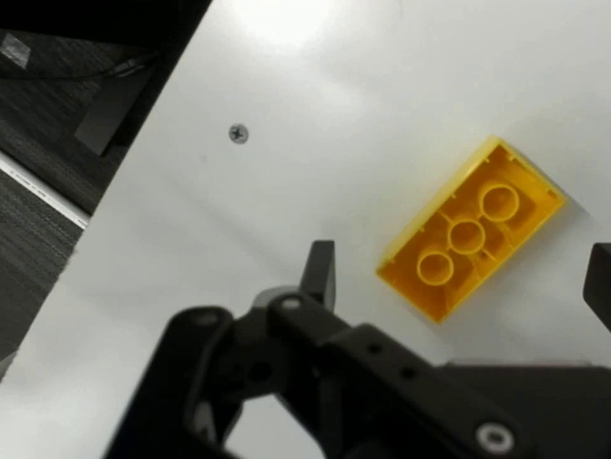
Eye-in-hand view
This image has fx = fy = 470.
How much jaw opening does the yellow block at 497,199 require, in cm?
3.4 cm

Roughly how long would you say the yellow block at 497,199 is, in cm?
6.6 cm

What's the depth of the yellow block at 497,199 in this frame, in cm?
16.1 cm

